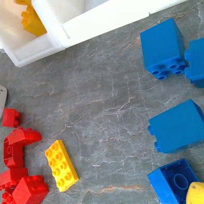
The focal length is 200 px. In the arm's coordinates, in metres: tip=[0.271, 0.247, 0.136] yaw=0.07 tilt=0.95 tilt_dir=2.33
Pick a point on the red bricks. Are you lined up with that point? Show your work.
Red bricks: at (19, 170)
Spot straight below the gripper: (159, 180)
Offset right in the image ≈ -0.234 m
Offset up in the image ≈ 0.001 m
Image right, in the arm's axes = (cos(yaw), sin(yaw)) = (cos(0.07), sin(0.07)) = (0.998, 0.070)
Image up, in the arm's axes = (-sin(yaw), cos(yaw)) = (-0.070, 0.998)
Move = offset right × image right + offset up × image up = -0.234 × (0.998, 0.070) + 0.001 × (-0.070, 0.998) = (-0.234, -0.015) m
Goal = tip + move = (0.271, 0.247) + (-0.234, -0.015) = (0.037, 0.232) m
Distance to move = √((-0.234)² + (-0.015)²) = 0.234 m
Lined up (within 0.02 m)? 0.234 ≥ 0.02, so no
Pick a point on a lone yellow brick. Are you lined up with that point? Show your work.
Lone yellow brick: at (61, 165)
Spot straight below the gripper: (159, 180)
Offset right in the image ≈ -0.140 m
Offset up in the image ≈ 0.010 m
Image right, in the arm's axes = (cos(yaw), sin(yaw)) = (cos(0.07), sin(0.07)) = (0.998, 0.070)
Image up, in the arm's axes = (-sin(yaw), cos(yaw)) = (-0.070, 0.998)
Move = offset right × image right + offset up × image up = -0.140 × (0.998, 0.070) + 0.010 × (-0.070, 0.998) = (-0.140, 0.000) m
Goal = tip + move = (0.271, 0.247) + (-0.140, 0.000) = (0.131, 0.247) m
Distance to move = √((-0.140)² + 0.000²) = 0.140 m
Lined up (within 0.02 m)? 0.140 ≥ 0.02, so no
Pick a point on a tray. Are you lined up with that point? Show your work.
Tray: at (76, 25)
Spot straight below the gripper: (159, 180)
Offset right in the image ≈ -0.082 m
Offset up in the image ≈ 0.177 m
Image right, in the arm's axes = (cos(yaw), sin(yaw)) = (cos(0.07), sin(0.07)) = (0.998, 0.070)
Image up, in the arm's axes = (-sin(yaw), cos(yaw)) = (-0.070, 0.998)
Move = offset right × image right + offset up × image up = -0.082 × (0.998, 0.070) + 0.177 × (-0.070, 0.998) = (-0.094, 0.171) m
Goal = tip + move = (0.271, 0.247) + (-0.094, 0.171) = (0.177, 0.418) m
Distance to move = √((-0.094)² + 0.171²) = 0.195 m
Lined up (within 0.02 m)? 0.195 ≥ 0.02, so no
